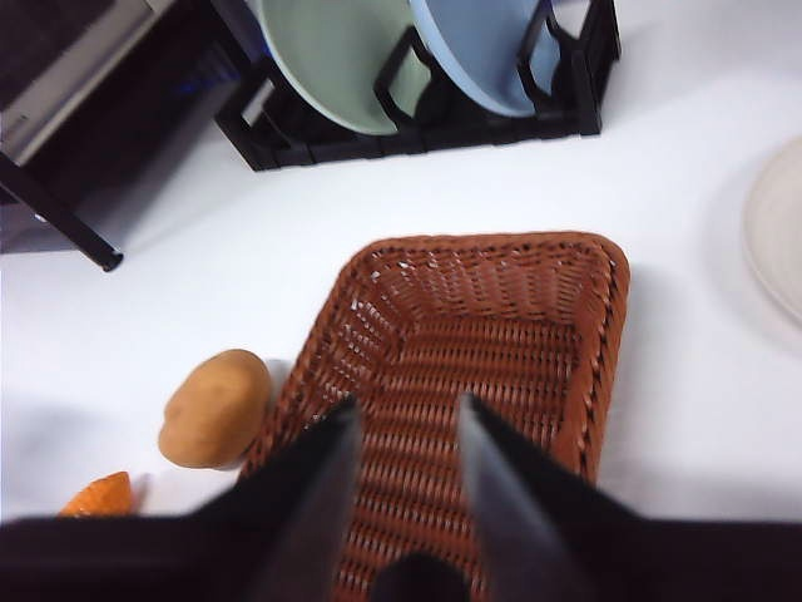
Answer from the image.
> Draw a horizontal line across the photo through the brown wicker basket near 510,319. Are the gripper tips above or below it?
In the photo, the gripper tips are below the brown wicker basket near 510,319.
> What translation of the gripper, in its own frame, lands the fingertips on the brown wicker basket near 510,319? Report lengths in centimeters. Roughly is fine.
It's 7 cm right, 9 cm down and 26 cm forward.
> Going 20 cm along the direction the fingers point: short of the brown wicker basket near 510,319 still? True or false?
true
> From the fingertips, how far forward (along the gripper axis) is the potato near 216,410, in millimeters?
232 mm along the approach axis.
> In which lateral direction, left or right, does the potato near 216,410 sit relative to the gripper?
I'm going with left.
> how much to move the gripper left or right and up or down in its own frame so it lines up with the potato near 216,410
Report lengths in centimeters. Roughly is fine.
Aligning the claw with the potato near 216,410 in the tool frame takes 13 cm left and 14 cm down.
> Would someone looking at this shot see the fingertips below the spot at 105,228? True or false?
True.
